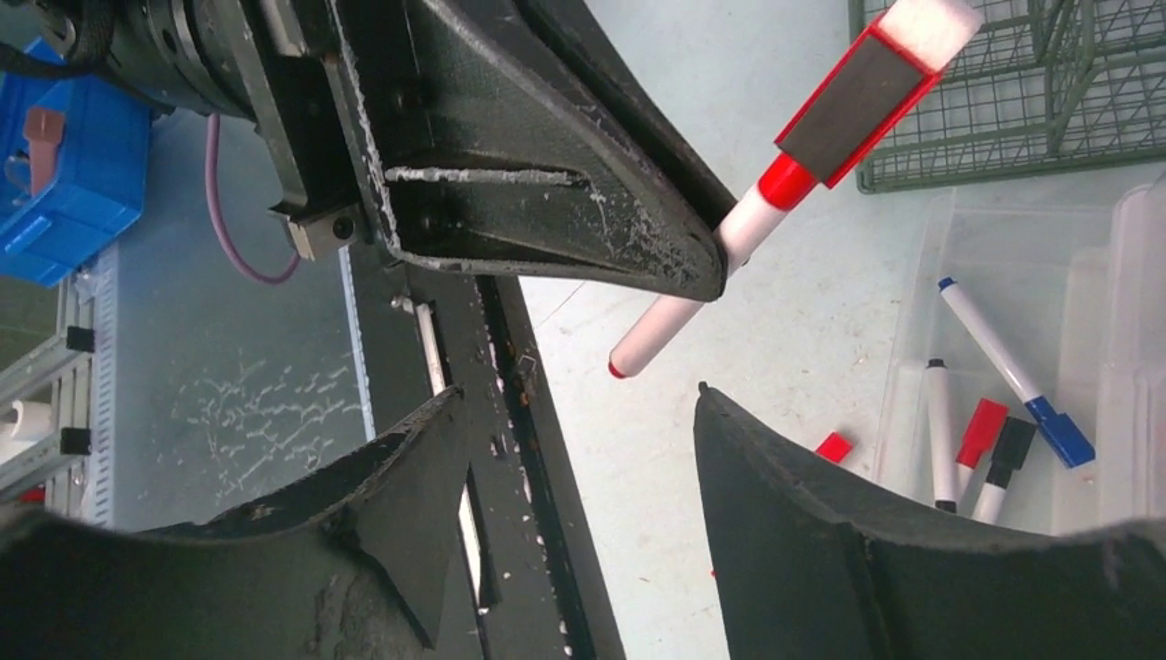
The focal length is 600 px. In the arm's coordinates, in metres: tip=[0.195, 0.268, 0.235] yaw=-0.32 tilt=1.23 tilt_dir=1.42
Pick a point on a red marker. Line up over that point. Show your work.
Red marker: at (888, 69)
Going straight down, the gripper lands at: (750, 461)
Offset right in the image ≈ 0.073 m
Offset up in the image ≈ 0.036 m
Image right, in the arm's axes = (cos(yaw), sin(yaw)) = (cos(-0.32), sin(-0.32)) = (0.949, -0.315)
Image up, in the arm's axes = (-sin(yaw), cos(yaw)) = (0.315, 0.949)
Move = offset right × image right + offset up × image up = 0.073 × (0.949, -0.315) + 0.036 × (0.315, 0.949) = (0.081, 0.011) m
New position = tip + move = (0.195, 0.268) + (0.081, 0.011) = (0.276, 0.279) m
Distance to move = √(0.081² + 0.011²) = 0.082 m
Lined up before moving (within 0.02 m)? 0.082 ≥ 0.02, so no
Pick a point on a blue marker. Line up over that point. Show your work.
Blue marker: at (1062, 433)
Going straight down, the gripper lands at: (750, 461)
Offset right in the image ≈ 0.145 m
Offset up in the image ≈ 0.006 m
Image right, in the arm's axes = (cos(yaw), sin(yaw)) = (cos(-0.32), sin(-0.32)) = (0.949, -0.315)
Image up, in the arm's axes = (-sin(yaw), cos(yaw)) = (0.315, 0.949)
Move = offset right × image right + offset up × image up = 0.145 × (0.949, -0.315) + 0.006 × (0.315, 0.949) = (0.139, -0.040) m
New position = tip + move = (0.195, 0.268) + (0.139, -0.040) = (0.334, 0.228) m
Distance to move = √(0.139² + (-0.040)²) = 0.145 m
Lined up before moving (within 0.02 m)? 0.145 ≥ 0.02, so no
